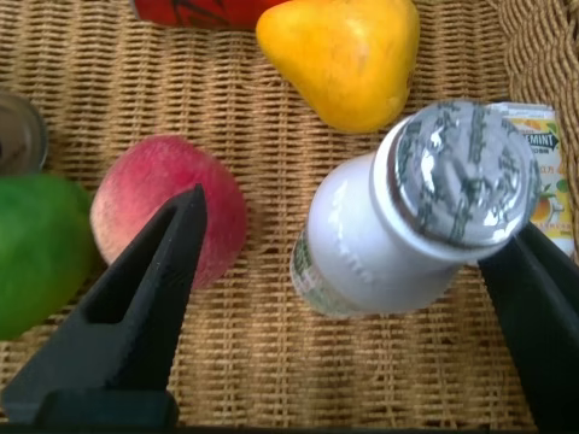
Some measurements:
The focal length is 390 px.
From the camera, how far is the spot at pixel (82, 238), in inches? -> 6.9 in
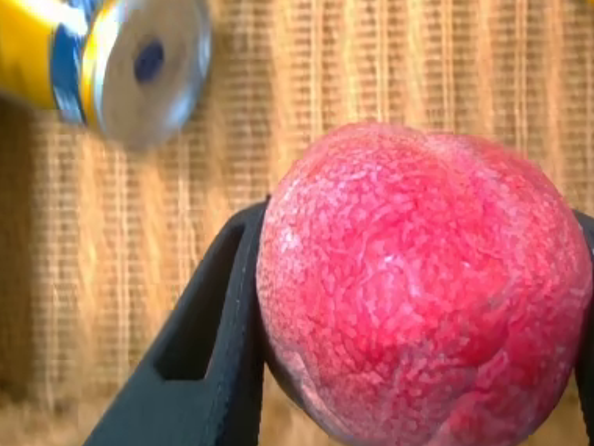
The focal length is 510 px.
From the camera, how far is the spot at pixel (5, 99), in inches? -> 9.7 in
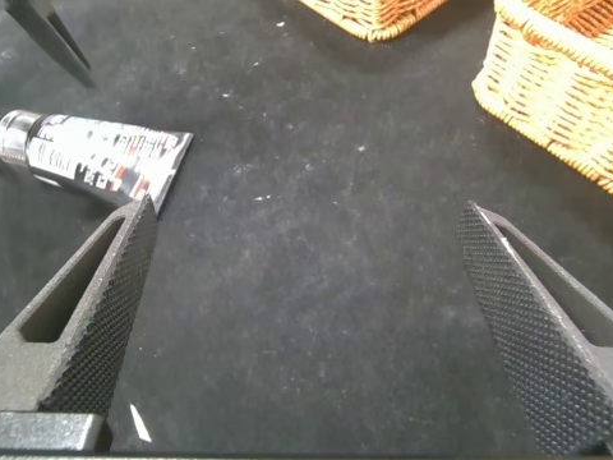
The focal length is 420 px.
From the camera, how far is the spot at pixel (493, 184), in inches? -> 9.8 in
